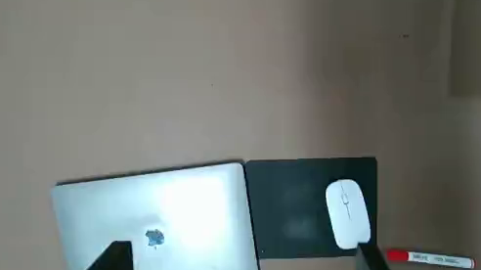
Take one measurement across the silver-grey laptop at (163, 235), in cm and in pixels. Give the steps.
Physical span ≈ 30.4 cm
Edges: (63, 248), (251, 225)
Span in pixels = √((251 - 63)² + (248 - 225)²) = 189 px
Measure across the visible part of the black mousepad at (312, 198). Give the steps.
Physical span ≈ 16.1 cm
Edges: (311, 158), (314, 256)
Span in pixels = √((314 - 311)² + (256 - 158)²) = 98 px
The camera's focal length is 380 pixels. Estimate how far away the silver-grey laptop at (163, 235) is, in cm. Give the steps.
Distance from the camera = focal length · physical span / span in pixels = 380 · 30.4 / 189 = 61.1 cm
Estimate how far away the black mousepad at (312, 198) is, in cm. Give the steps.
Distance from the camera = focal length · physical span / span in pixels = 380 · 16.1 / 98 = 62.4 cm
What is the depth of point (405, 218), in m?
0.608
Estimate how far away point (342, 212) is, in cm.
58.3
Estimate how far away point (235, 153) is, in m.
0.595
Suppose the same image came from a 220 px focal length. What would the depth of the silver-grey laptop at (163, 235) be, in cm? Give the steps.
Distance from the camera = focal length · physical span / span in pixels = 220 · 30.4 / 189 = 35.4 cm
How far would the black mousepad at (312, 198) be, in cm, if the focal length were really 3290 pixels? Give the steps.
Distance from the camera = focal length · physical span / span in pixels = 3290 · 16.1 / 98 = 540.5 cm
